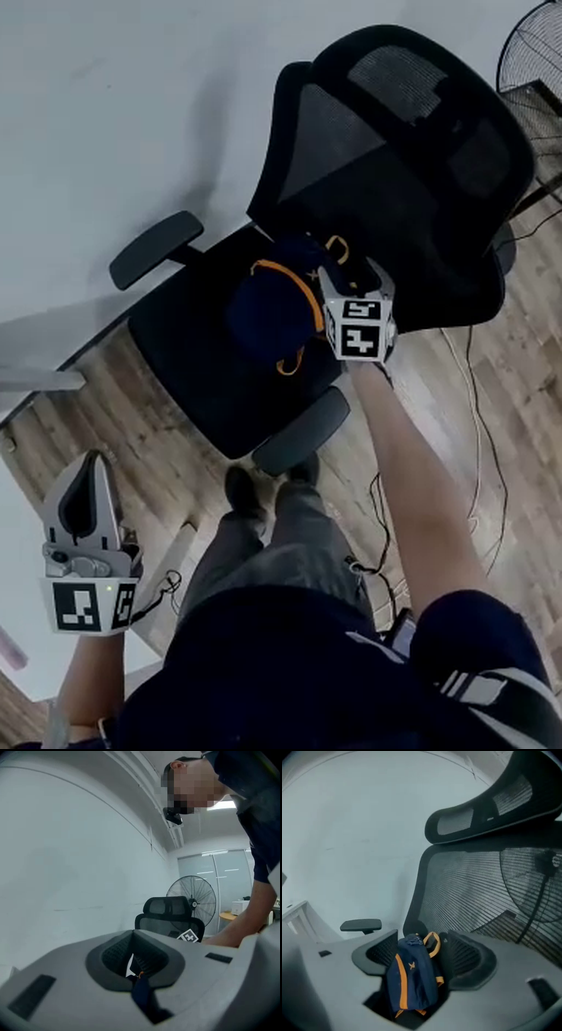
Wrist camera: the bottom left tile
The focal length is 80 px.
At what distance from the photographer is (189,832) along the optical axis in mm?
2188

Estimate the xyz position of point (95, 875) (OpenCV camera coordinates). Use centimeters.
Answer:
(-31.9, -11.3, 53.6)

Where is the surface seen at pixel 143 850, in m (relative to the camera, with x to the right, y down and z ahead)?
(0.061, -0.605, 1.170)

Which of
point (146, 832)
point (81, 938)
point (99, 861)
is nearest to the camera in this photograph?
point (81, 938)

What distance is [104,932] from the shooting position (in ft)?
1.867

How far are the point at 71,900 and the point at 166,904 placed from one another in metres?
0.663

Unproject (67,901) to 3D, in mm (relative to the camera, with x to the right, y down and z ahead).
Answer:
(-418, 64, 369)

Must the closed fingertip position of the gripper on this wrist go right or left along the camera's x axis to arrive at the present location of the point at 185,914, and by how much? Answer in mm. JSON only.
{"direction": "right", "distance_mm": 310}

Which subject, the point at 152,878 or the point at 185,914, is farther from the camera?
the point at 152,878

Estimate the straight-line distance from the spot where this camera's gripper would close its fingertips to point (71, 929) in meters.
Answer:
0.511

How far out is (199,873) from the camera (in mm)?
2101

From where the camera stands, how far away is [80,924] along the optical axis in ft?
1.381

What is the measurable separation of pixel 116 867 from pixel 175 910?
0.607 metres

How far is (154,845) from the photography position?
1591 millimetres

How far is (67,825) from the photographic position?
13.30 inches

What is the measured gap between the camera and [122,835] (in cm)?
79.7

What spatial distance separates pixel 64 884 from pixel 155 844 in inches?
70.96

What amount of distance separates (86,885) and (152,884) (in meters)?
1.029

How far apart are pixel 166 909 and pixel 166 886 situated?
1.557 metres

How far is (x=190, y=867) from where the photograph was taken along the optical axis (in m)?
2.249

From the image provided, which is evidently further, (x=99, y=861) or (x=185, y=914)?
(x=99, y=861)

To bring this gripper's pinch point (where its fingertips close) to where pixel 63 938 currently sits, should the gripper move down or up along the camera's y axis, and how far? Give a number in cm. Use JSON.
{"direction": "down", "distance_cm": 23.1}

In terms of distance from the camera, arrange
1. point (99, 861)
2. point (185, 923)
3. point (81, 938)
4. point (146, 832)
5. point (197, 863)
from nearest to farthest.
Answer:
point (81, 938) → point (185, 923) → point (99, 861) → point (146, 832) → point (197, 863)

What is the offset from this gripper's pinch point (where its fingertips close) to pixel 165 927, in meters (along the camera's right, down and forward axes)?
(0.200, 0.223, 0.481)

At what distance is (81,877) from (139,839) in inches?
39.92

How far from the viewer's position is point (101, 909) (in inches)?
22.43

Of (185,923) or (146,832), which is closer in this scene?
(185,923)
